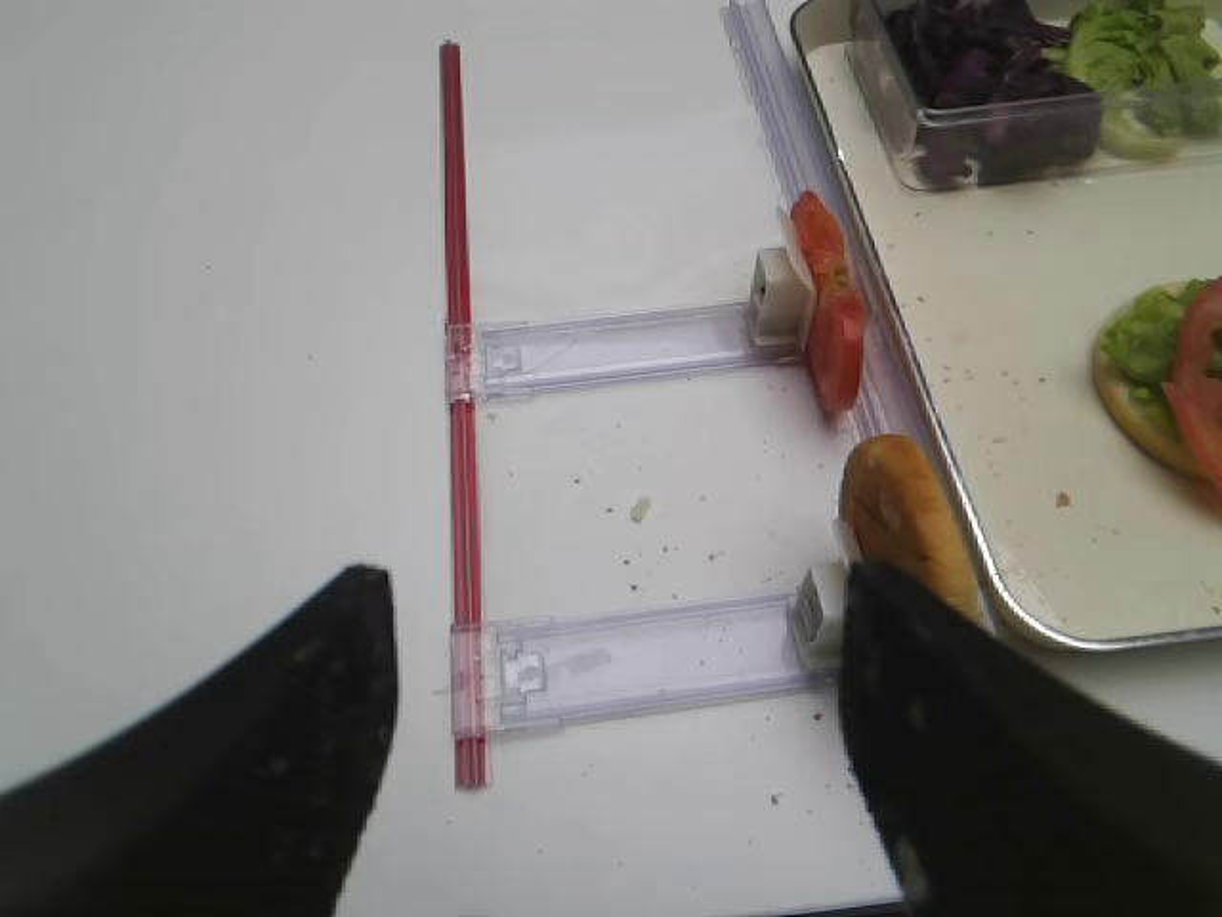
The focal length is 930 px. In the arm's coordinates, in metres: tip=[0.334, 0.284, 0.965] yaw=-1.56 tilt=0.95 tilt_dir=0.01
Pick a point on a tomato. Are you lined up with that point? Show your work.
Tomato: at (837, 329)
Spot straight below the gripper: (612, 867)
Gap right in the picture ≈ 0.085 m
Gap up in the picture ≈ 0.175 m
Picture right, in the arm's axes = (cos(yaw), sin(yaw)) = (cos(-1.56), sin(-1.56)) = (0.011, -1.000)
Picture up, in the arm's axes = (-sin(yaw), cos(yaw)) = (1.000, 0.011)
Move = gap right × picture right + gap up × picture up = 0.085 × (0.011, -1.000) + 0.175 × (1.000, 0.011) = (0.176, -0.083) m
Goal = tip + move = (0.334, 0.284) + (0.176, -0.083) = (0.510, 0.201) m
Length of the move = √(0.176² + (-0.083)²) = 0.195 m
Lined up (within 0.02 m)? 0.195 ≥ 0.02, so no
